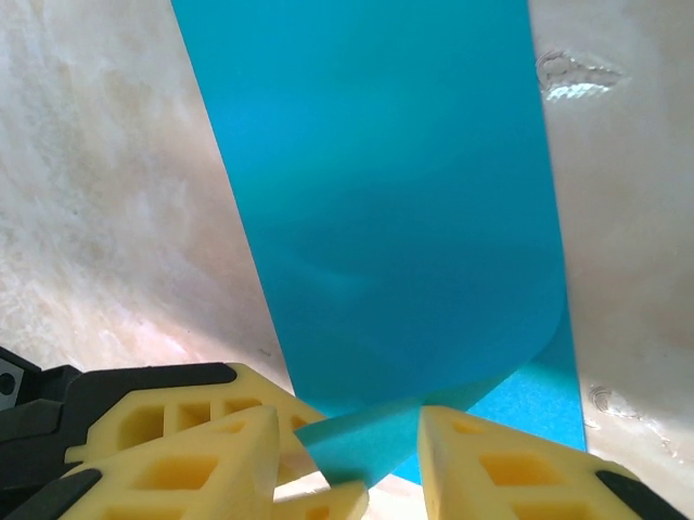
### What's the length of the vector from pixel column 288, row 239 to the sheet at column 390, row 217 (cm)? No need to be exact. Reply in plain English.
Pixel column 288, row 239 and the sheet at column 390, row 217 are 4cm apart.

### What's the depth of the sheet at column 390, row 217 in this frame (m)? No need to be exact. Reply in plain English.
The sheet at column 390, row 217 is at a depth of 0.11m.

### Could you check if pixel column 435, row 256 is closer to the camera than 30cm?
Yes

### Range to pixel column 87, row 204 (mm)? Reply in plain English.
Relative to the camera, pixel column 87, row 204 sits at a depth of 207mm.

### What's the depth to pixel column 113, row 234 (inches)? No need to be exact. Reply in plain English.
In this image, the depth of pixel column 113, row 234 is roughly 8in.

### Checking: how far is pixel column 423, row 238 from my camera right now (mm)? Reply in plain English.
Looking through the camera, pixel column 423, row 238 is about 107mm away.

